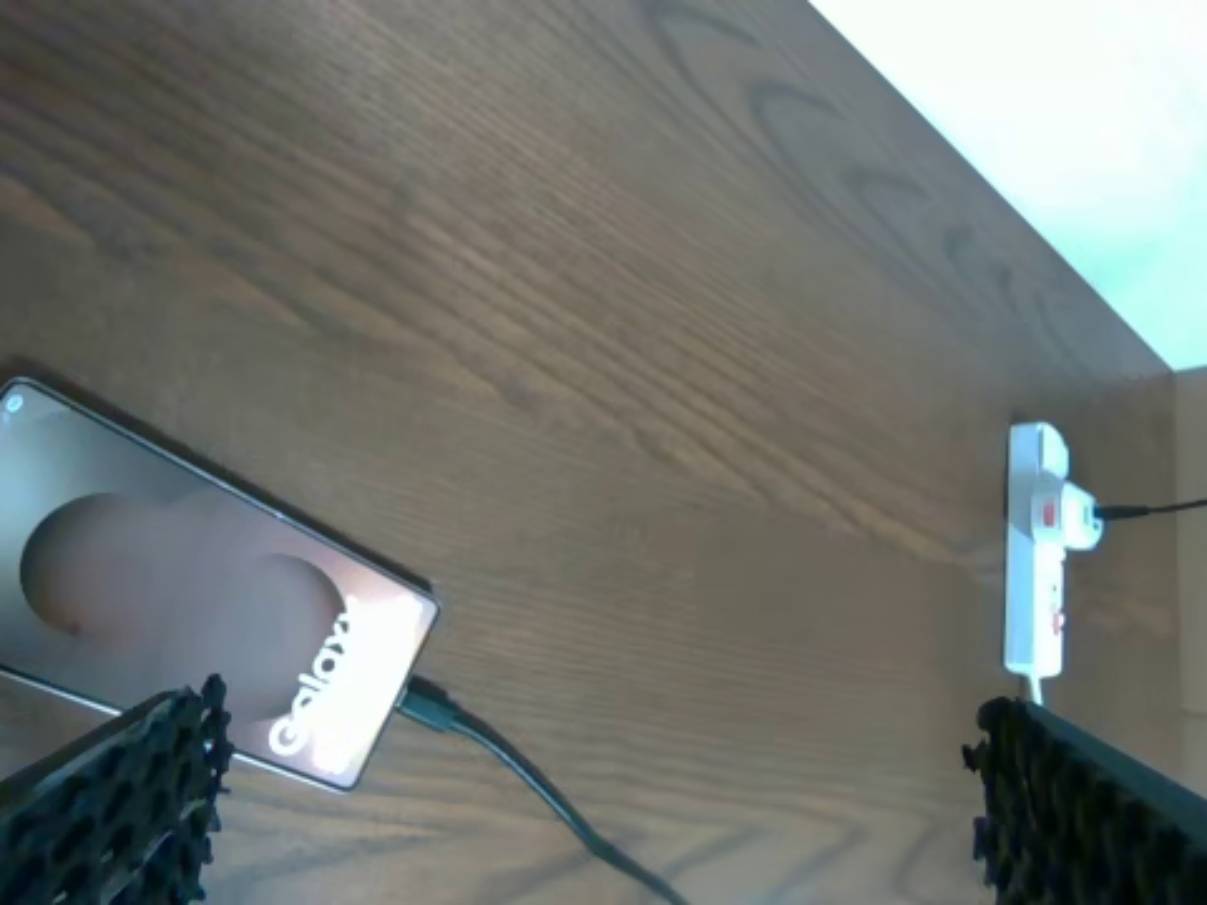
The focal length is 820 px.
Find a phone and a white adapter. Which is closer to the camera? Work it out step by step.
Phone: at (86, 564), depth ≈ 25.0 cm
White adapter: at (1052, 524), depth ≈ 64.2 cm
Compare the depths: 25.0 < 64.2
Answer: phone
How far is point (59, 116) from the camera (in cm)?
26.2
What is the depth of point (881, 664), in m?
0.539
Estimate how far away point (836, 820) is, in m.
0.493
